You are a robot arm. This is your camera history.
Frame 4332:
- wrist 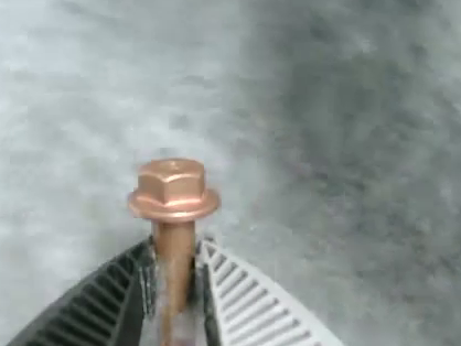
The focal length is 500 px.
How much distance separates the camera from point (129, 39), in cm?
18.1
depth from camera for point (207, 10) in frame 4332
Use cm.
17.4
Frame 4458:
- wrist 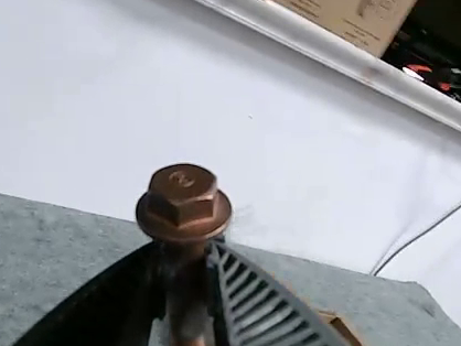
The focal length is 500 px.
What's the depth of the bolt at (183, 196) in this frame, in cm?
10.8
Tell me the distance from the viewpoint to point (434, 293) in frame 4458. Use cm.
82.9
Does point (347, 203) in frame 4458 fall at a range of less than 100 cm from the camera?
Yes.
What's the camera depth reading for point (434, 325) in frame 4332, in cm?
15.4
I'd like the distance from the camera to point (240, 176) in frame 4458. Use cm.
57.0
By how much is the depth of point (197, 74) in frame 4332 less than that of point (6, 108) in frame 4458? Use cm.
24.4
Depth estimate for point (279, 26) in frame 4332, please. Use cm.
16.9
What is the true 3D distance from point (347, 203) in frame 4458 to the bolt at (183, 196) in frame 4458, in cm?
58.1
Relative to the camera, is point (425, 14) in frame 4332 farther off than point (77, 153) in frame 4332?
No.
